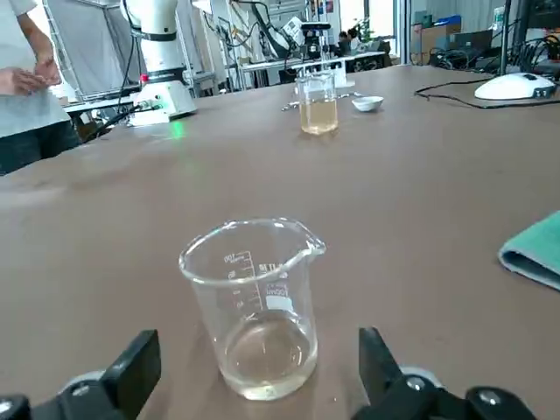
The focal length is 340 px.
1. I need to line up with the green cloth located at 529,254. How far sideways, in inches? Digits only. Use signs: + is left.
-6.5
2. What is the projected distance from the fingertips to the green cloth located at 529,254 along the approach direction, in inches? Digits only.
2.3
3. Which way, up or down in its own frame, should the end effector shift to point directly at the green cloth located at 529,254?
up
